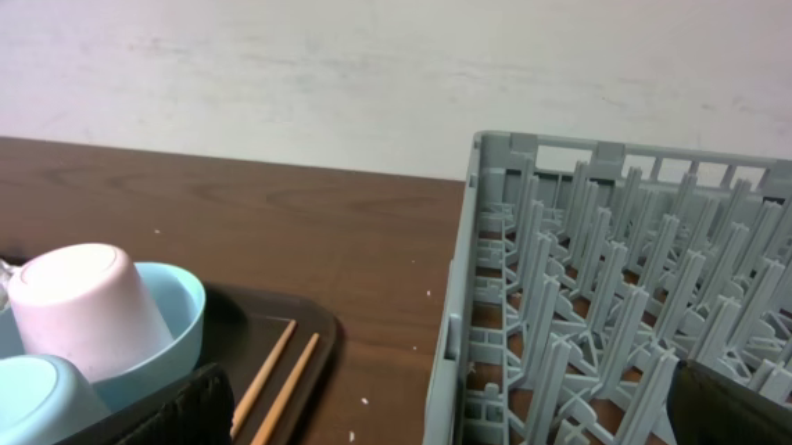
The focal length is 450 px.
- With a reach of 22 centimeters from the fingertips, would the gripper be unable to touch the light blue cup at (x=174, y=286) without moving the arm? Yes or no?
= Yes
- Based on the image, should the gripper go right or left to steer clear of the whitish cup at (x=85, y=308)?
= right
